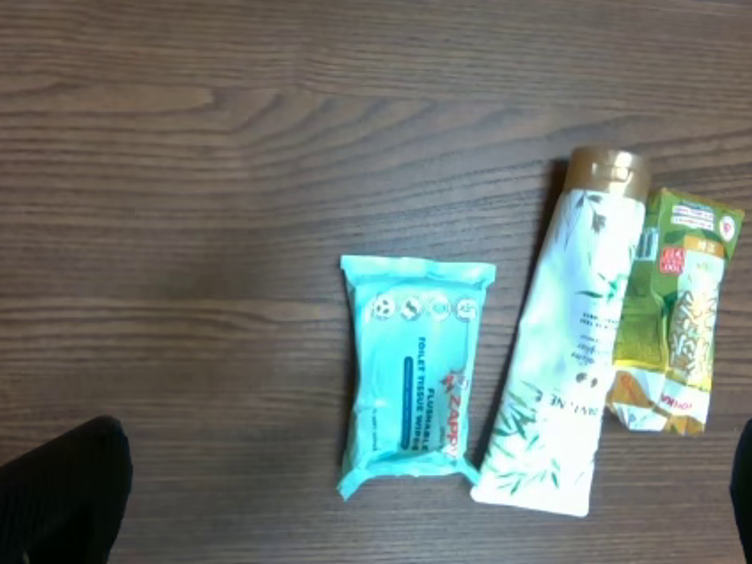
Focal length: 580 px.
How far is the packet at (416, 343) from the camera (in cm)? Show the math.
Real span ≈ 11.7 cm
Endpoints: (416, 476), (417, 260)
Span in the image = √((417 − 416)² + (476 − 260)²) = 216 px
Depth = focal length × real span / span in the image = 580 × 11.7 / 216 = 31.4 cm
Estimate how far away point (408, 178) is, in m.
0.348
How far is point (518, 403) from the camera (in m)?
0.319
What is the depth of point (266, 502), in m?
0.321
